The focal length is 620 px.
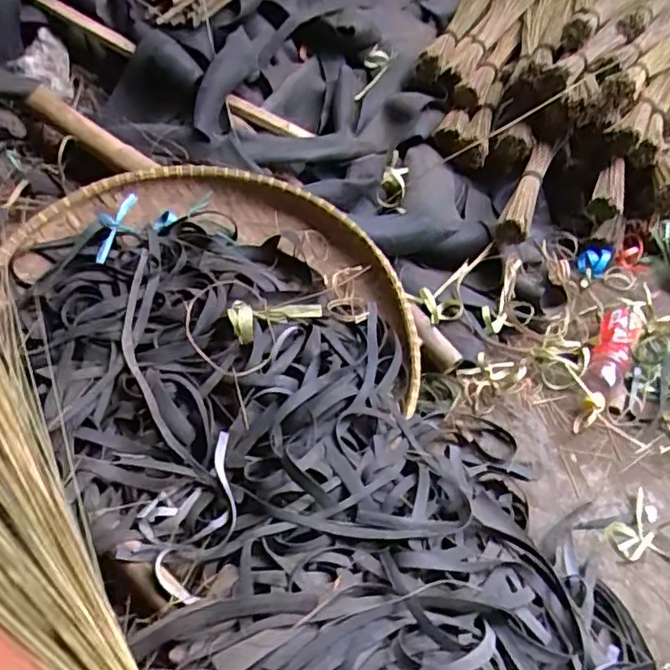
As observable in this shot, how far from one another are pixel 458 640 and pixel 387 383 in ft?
0.991

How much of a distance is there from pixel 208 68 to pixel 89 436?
0.675m

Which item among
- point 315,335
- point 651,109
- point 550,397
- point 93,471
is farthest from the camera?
point 651,109

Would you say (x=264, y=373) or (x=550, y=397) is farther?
(x=550, y=397)

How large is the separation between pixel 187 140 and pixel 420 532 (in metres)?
0.698

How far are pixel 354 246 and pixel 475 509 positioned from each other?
0.400 meters

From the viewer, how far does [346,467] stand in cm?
68.0

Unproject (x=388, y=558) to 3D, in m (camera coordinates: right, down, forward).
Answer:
(0.054, 0.225, 0.626)

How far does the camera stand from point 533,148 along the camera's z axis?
1.069 meters

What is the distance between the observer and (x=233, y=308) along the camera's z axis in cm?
75.3

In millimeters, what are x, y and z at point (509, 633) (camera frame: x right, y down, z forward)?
(173, 295, 615)

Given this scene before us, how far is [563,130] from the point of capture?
1.095 metres

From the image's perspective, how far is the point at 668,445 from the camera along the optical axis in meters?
0.846

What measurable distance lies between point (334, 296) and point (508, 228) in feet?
1.039

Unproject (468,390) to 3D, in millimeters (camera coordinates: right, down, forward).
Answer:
(186, 78, 866)

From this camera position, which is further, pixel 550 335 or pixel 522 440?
pixel 550 335

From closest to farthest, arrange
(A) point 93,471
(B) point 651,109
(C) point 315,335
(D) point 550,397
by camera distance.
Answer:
(A) point 93,471, (C) point 315,335, (D) point 550,397, (B) point 651,109

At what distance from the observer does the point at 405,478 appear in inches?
27.57

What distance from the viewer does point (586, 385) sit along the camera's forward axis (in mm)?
897

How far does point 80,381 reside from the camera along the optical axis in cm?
72.1

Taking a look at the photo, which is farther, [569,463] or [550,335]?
[550,335]

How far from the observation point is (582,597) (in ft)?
2.214

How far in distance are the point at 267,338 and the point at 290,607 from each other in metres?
0.322
